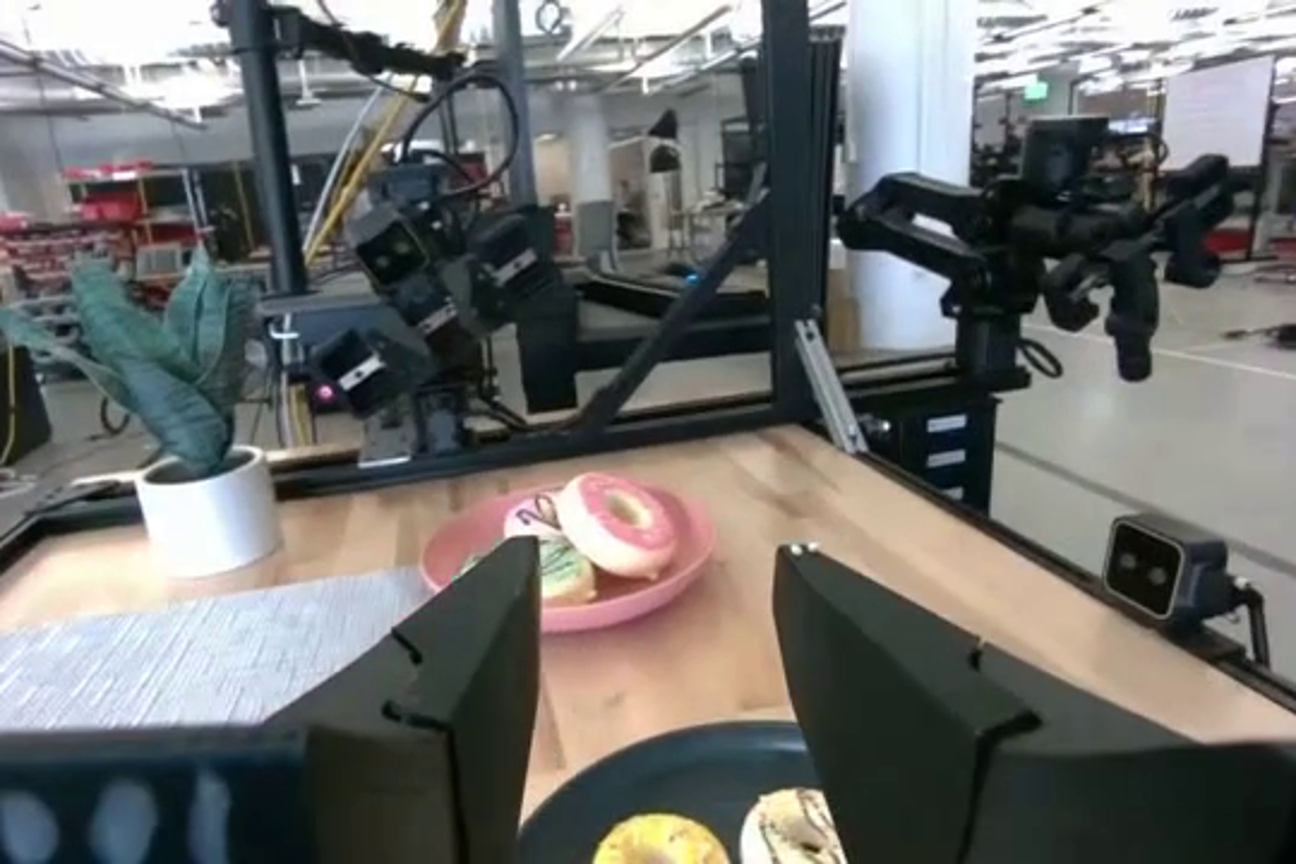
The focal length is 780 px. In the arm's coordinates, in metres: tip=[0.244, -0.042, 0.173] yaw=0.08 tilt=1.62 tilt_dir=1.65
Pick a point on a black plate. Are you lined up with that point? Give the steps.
Black plate: pixel (694, 771)
Going straight down, the gripper lands: below the picture
Gap right in the picture ≈ 0.014 m
Gap up in the picture ≈ 0.171 m
Picture right, in the arm's axes = (cos(yaw), sin(yaw)) = (cos(0.08), sin(0.08)) = (0.997, 0.080)
Picture up, in the arm's axes = (-sin(yaw), cos(yaw)) = (-0.080, 0.997)
Move = gap right × picture right + gap up × picture up = 0.014 × (0.997, 0.080) + 0.171 × (-0.080, 0.997) = (0.000, 0.172) m
Goal = tip + move = (0.244, -0.042) + (0.000, 0.172) = (0.244, 0.130) m
Length of the move = √(0.000² + 0.172²) = 0.172 m
Lined up (within 0.02 m)? 0.172 ≥ 0.02, so no
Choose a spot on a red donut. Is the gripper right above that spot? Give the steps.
Red donut: pixel (615, 519)
Going straight down, the gripper lands: below the picture
Gap right in the picture ≈ -0.014 m
Gap up in the picture ≈ 0.372 m
Picture right, in the arm's axes = (cos(yaw), sin(yaw)) = (cos(0.08), sin(0.08)) = (0.997, 0.080)
Picture up, in the arm's axes = (-sin(yaw), cos(yaw)) = (-0.080, 0.997)
Move = gap right × picture right + gap up × picture up = -0.014 × (0.997, 0.080) + 0.372 × (-0.080, 0.997) = (-0.044, 0.370) m
Goal = tip + move = (0.244, -0.042) + (-0.044, 0.370) = (0.200, 0.328) m
Length of the move = √((-0.044)² + 0.370²) = 0.373 m
Lined up (within 0.02 m)? 0.373 ≥ 0.02, so no
